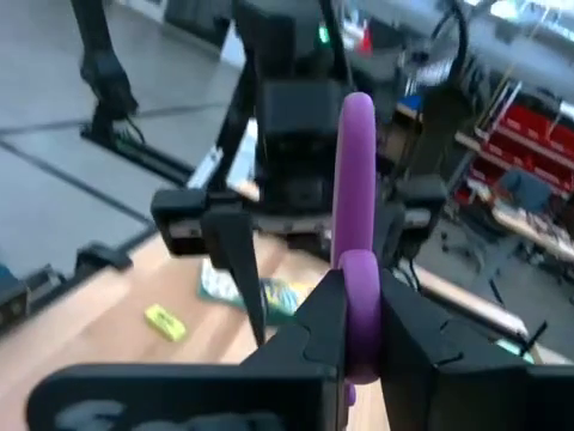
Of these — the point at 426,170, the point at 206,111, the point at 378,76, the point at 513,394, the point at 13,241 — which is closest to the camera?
the point at 513,394

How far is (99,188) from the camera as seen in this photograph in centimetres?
220.0

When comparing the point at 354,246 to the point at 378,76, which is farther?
the point at 378,76

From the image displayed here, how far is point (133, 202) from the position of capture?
7.272ft

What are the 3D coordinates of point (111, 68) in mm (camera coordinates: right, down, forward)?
(-313, -263, 719)

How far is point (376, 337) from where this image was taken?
0.09 metres

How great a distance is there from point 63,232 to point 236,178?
130.0cm

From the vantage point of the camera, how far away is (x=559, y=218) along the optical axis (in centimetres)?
270.3

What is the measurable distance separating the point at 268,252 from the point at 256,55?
18.08 inches

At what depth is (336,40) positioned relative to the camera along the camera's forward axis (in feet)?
0.81

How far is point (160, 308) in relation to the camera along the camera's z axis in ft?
1.54

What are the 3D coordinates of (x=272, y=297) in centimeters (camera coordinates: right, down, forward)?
(-1.9, 11.2, 53.1)

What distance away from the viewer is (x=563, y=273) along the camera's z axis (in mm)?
3627

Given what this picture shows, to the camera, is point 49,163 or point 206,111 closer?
point 49,163

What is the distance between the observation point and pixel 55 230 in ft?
5.86

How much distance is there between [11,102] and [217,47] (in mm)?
2978

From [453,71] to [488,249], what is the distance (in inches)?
120.47
